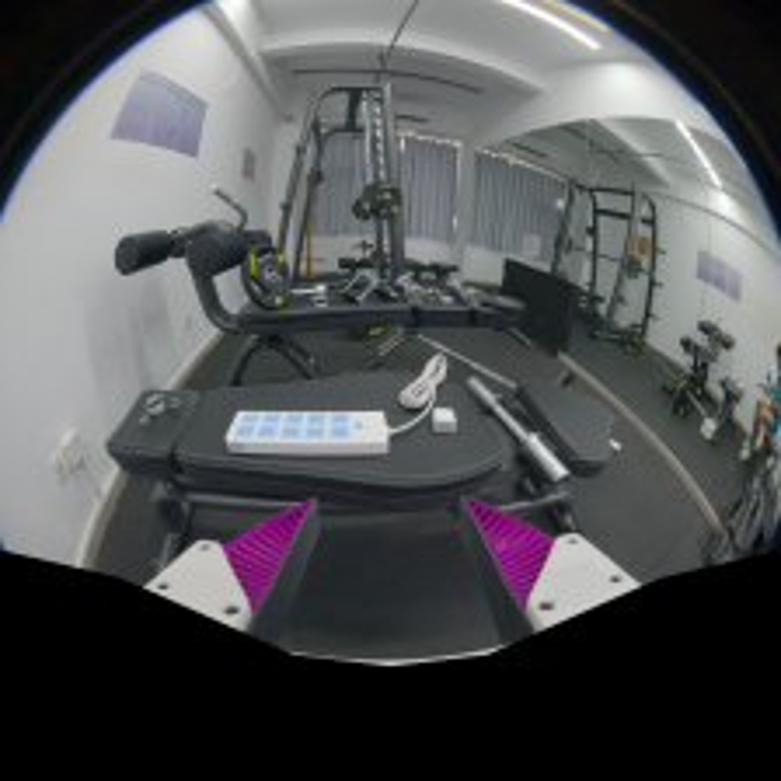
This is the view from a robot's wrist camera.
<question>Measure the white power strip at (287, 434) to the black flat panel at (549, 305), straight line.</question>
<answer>It's about 2695 mm.</answer>
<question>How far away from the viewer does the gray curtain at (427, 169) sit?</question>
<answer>3747 mm.</answer>
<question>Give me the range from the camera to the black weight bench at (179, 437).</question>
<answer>Somewhere near 519 mm.</answer>
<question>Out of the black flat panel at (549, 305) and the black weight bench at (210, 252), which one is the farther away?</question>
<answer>It's the black flat panel.</answer>
